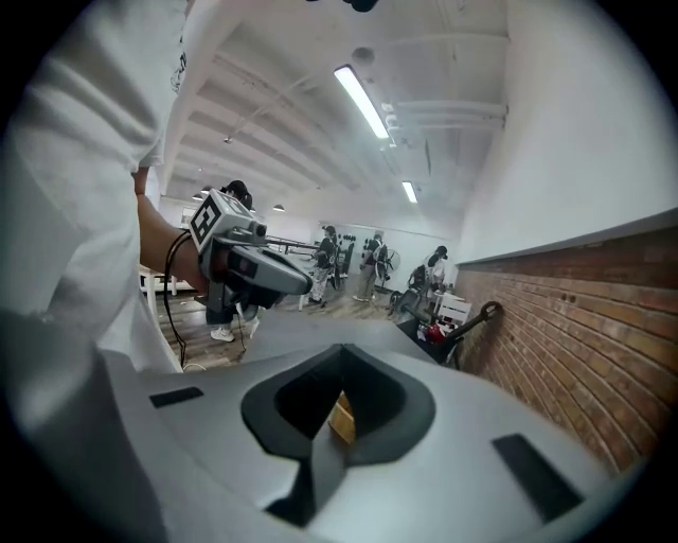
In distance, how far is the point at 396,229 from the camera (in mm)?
4920

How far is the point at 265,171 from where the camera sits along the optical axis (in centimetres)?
453.9

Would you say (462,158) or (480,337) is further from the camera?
(462,158)

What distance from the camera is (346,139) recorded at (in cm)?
281.8

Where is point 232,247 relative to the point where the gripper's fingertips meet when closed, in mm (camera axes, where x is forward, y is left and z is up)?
(66, 130, 79)

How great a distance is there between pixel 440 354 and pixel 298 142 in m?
4.71

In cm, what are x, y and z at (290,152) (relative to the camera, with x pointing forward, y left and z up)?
(362.4, 142.7, 311.9)

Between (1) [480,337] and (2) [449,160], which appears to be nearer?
(1) [480,337]

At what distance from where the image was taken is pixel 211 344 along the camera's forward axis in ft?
4.17

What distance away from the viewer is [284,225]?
17.746ft

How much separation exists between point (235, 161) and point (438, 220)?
6.46 m

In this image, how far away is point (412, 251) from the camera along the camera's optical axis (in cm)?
468.4

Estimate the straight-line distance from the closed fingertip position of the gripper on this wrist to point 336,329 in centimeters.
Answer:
76.5

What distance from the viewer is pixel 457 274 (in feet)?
12.81

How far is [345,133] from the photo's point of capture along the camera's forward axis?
2.62 m

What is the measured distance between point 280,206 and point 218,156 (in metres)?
2.68

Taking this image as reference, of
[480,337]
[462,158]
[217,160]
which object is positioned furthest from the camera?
[217,160]

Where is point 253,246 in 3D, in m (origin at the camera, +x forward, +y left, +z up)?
(0.208, 0.128, 0.031)

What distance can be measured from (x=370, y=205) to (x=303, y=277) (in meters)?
5.61

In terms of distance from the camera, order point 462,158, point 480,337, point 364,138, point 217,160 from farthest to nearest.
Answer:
1. point 217,160
2. point 364,138
3. point 462,158
4. point 480,337

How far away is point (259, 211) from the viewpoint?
210.68 inches

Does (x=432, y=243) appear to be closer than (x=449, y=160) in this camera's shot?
No

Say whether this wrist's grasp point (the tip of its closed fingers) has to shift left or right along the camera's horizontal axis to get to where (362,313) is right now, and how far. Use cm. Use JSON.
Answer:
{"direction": "right", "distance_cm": 37.9}

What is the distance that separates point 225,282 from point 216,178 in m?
6.85

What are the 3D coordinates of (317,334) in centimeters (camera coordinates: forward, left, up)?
(73.1, 12.9, -31.7)

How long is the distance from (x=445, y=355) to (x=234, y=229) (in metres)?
1.79

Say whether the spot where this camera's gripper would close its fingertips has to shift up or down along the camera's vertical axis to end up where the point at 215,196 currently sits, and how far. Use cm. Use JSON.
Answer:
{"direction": "up", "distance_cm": 14.9}
